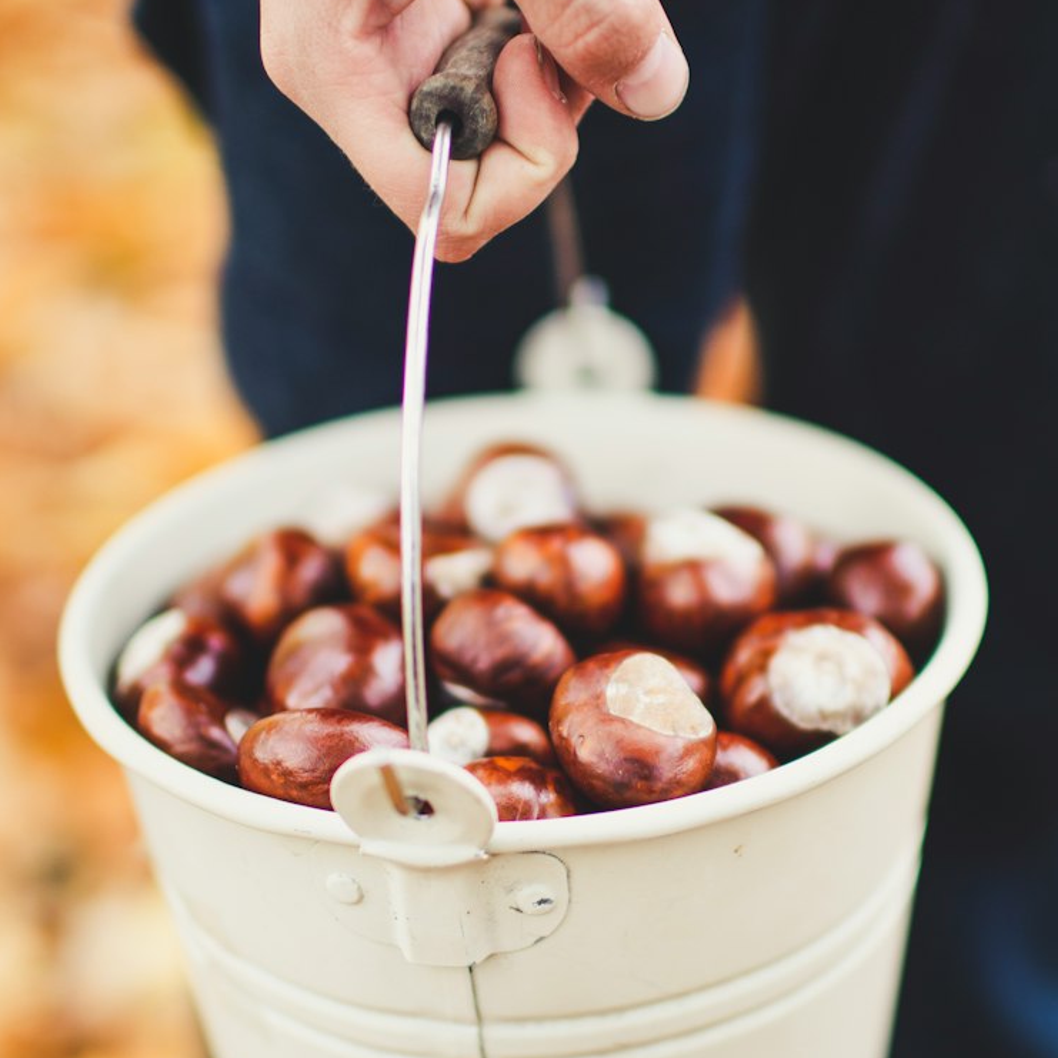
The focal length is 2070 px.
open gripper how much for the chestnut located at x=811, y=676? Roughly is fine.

4 centimeters.

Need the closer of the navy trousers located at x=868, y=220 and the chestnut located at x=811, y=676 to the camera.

The chestnut.

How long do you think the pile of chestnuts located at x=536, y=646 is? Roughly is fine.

16 centimeters.

